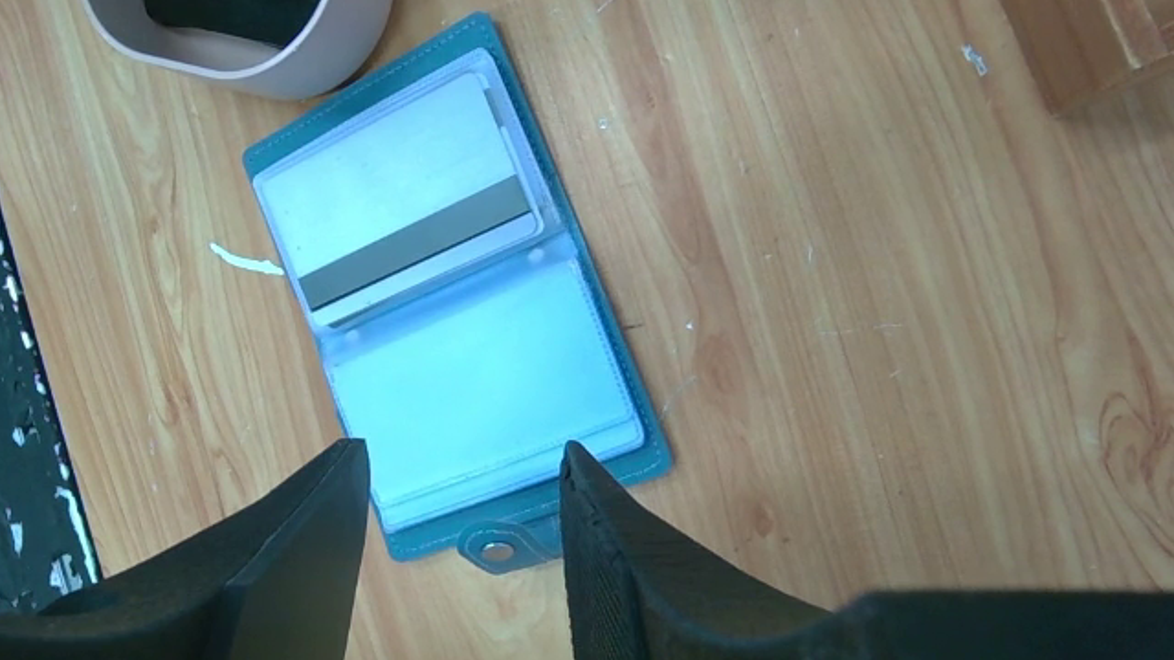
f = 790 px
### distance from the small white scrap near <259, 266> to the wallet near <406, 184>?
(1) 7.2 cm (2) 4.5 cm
1

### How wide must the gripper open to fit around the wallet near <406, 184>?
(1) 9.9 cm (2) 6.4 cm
1

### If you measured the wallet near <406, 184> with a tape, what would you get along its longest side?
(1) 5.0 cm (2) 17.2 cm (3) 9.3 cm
2

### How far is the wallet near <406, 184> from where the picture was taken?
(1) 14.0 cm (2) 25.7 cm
2

